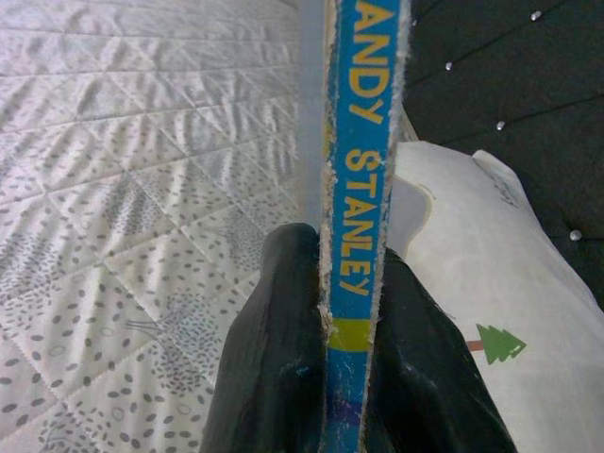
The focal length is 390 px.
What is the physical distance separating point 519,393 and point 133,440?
1.190 ft

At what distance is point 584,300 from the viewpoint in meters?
0.469

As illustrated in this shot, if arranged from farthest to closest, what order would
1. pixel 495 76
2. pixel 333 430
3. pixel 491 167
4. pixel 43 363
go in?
pixel 495 76
pixel 491 167
pixel 43 363
pixel 333 430

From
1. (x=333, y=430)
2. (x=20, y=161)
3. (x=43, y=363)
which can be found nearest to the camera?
(x=333, y=430)

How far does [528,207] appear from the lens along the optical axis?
62.7 cm

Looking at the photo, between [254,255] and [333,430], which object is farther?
[254,255]

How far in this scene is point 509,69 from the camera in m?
0.808

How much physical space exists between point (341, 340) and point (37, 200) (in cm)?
45.1

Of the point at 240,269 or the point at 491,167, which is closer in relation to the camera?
the point at 240,269

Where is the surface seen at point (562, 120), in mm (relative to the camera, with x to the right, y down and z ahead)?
(468, -190, 683)

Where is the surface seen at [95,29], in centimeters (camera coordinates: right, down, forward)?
(-34.9, -33.2, 64.7)

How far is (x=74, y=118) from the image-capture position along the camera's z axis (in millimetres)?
501

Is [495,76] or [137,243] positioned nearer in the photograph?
[137,243]

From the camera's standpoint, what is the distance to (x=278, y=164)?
0.659 meters

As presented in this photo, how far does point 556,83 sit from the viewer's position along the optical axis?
0.708m

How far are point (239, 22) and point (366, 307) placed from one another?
3.412 feet

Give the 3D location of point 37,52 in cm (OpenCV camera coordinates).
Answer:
(-37.7, -24.8, 54.7)

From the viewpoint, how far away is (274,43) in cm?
97.0

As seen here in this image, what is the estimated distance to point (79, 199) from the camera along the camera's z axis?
1.413 ft

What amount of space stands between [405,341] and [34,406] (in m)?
0.350

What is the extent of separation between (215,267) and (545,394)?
0.377 meters

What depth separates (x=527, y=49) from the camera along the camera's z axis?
778 mm

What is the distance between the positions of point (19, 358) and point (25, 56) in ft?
1.422
